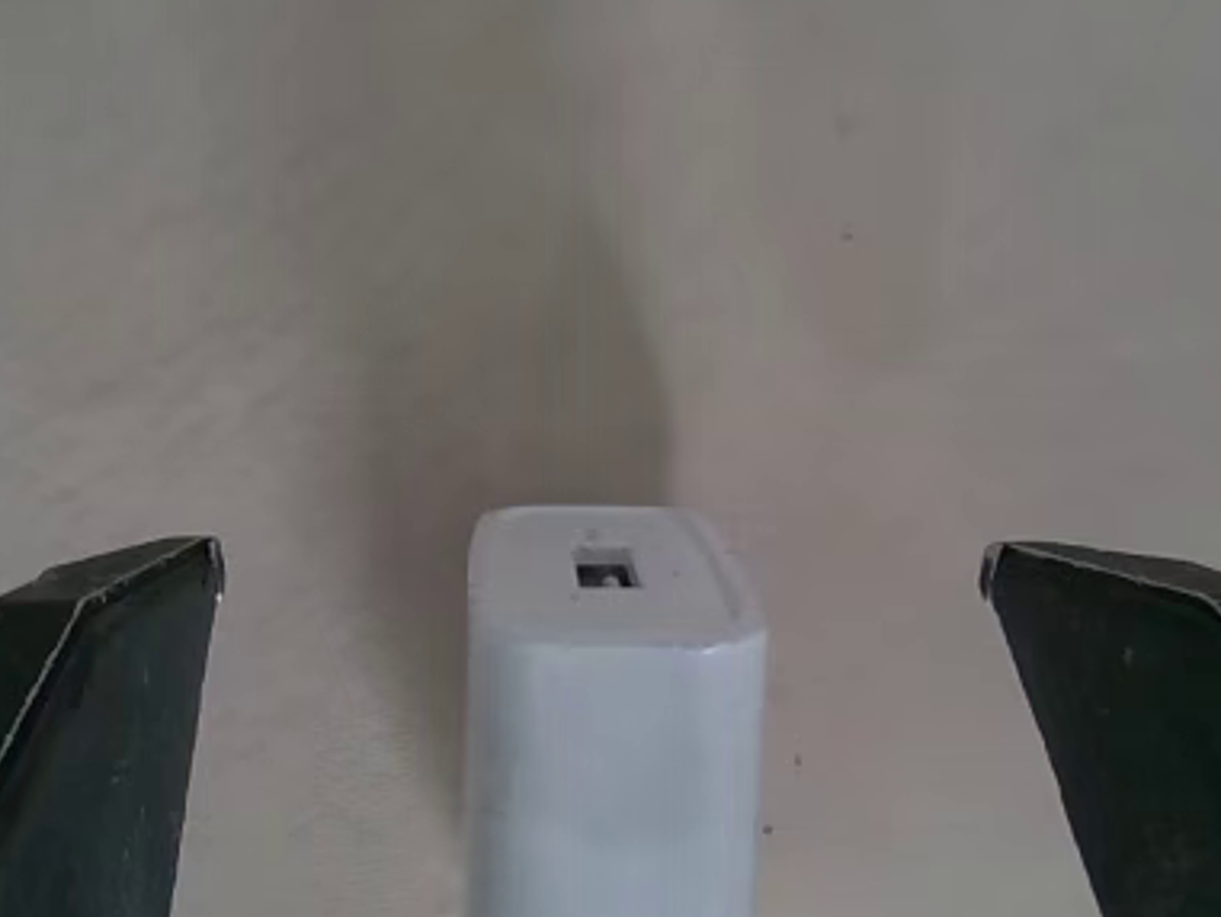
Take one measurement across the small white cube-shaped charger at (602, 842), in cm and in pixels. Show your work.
Physical span ≈ 2.4 cm
Endpoints: (468, 841), (753, 845)
Span in pixels = sqrt((753 - 468)^2 + (845 - 841)^2) = 285 px
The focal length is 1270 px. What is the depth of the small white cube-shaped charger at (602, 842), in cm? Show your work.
Depth = focal length * physical span / span in pixels = 1270 * 2.4 / 285 = 10.7 cm
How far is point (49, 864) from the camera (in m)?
0.068
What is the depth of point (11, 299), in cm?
12.3
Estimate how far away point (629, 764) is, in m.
0.099
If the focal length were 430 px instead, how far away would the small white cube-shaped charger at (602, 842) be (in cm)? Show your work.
Depth = focal length * physical span / span in pixels = 430 * 2.4 / 285 = 3.6 cm
